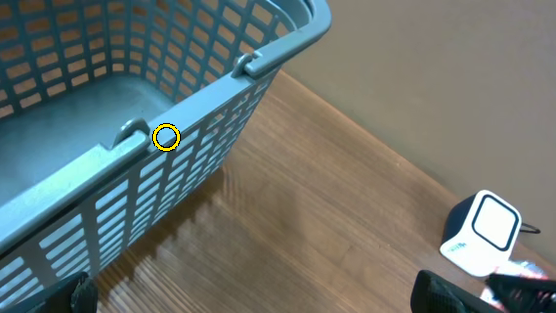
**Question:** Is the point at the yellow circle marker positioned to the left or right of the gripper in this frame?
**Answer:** left

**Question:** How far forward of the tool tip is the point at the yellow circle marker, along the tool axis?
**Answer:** around 9.0 centimetres

